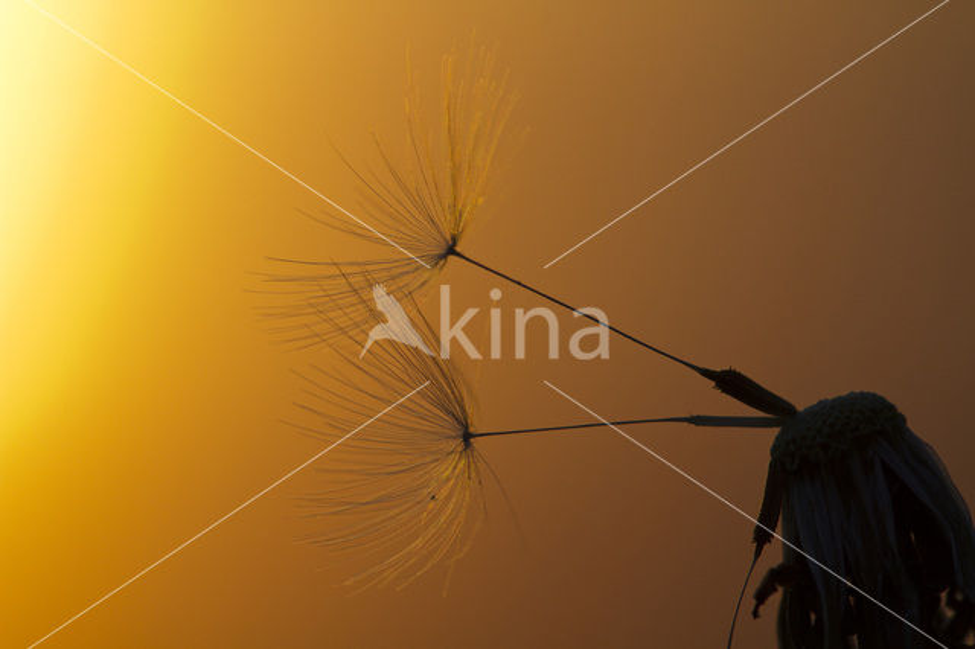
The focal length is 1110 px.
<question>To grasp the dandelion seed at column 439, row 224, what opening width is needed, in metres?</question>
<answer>0.01 metres</answer>
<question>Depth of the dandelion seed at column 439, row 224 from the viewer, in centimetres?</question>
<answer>4 centimetres</answer>
